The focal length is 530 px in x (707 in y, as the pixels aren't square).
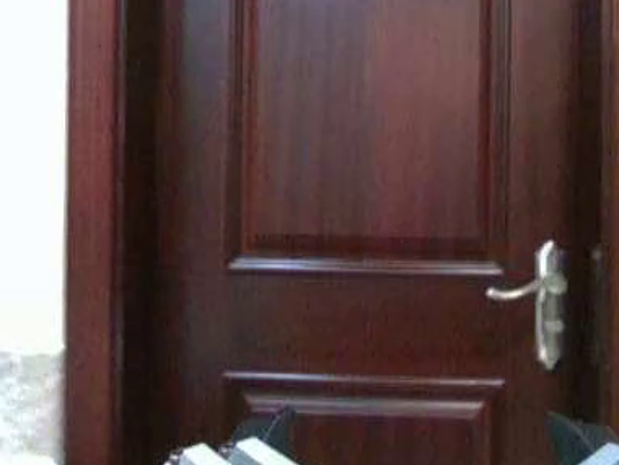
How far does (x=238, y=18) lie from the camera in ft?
2.869

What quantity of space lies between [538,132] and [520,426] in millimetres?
339

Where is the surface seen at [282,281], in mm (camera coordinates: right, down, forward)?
(-38, 57, 847)

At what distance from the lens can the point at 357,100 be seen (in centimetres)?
83.7

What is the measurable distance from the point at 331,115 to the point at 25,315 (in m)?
0.486

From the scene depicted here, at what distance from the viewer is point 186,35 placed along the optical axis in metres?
0.887

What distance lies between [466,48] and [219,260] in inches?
18.12

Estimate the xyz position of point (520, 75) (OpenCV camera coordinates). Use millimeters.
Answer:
(326, -183, 787)

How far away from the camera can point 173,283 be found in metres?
0.878

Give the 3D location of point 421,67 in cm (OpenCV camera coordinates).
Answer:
(17.6, -19.4, 82.0)

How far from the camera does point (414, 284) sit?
807 mm

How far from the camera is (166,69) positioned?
0.890 meters

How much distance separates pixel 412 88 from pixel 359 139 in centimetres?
10.3

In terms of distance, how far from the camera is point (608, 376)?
660 mm

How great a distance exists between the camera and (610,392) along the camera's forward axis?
0.654 metres

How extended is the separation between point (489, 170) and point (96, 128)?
565 mm

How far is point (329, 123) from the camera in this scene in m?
0.845

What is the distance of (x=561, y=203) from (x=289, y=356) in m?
0.457
